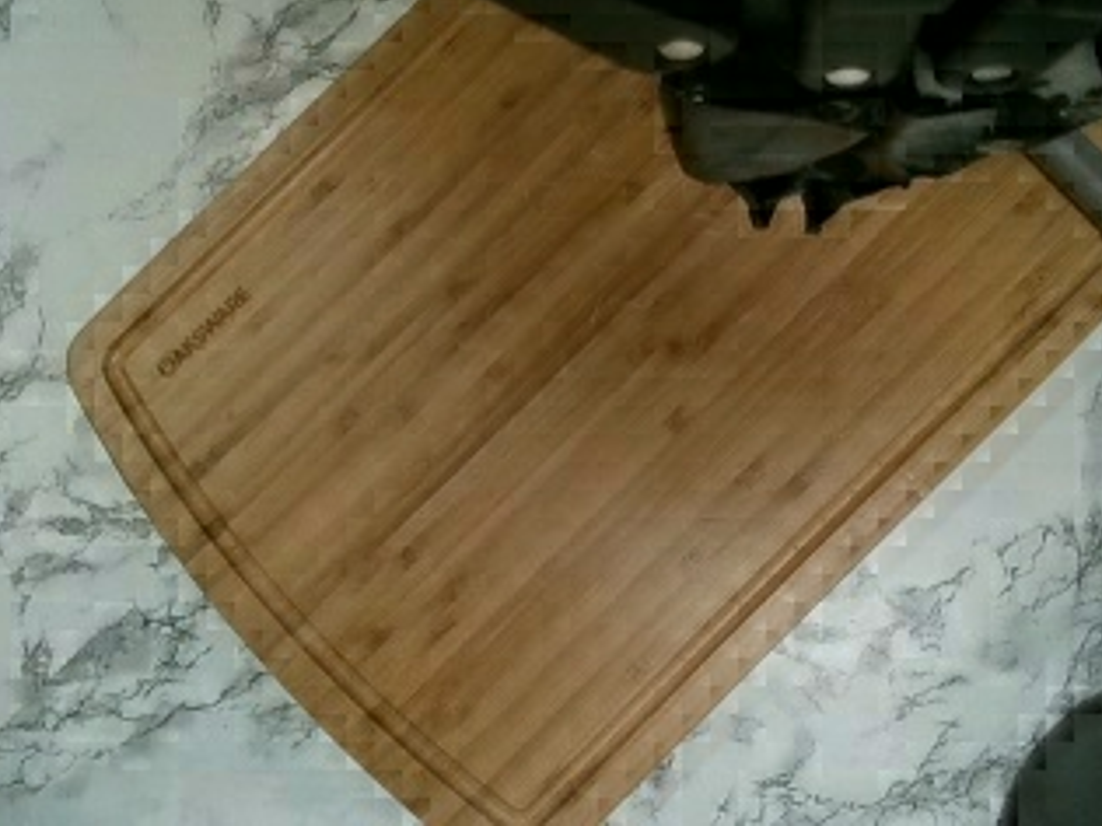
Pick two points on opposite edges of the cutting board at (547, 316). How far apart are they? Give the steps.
Actual size ~ 29.8 cm
Opposite edges: (326, 95), (824, 593)
Size in pixels = sqrt((824 - 326)**2 + (593 - 95)**2) = 704 px
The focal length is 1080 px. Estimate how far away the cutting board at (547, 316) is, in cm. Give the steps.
Distance from the camera = focal length * actual size / size in pixels = 1080 * 29.8 / 704 = 45.7 cm
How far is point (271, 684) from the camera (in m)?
0.45
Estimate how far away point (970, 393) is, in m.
0.42
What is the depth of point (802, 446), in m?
0.42
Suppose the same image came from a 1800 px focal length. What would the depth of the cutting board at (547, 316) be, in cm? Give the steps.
Distance from the camera = focal length * actual size / size in pixels = 1800 * 29.8 / 704 = 76.2 cm
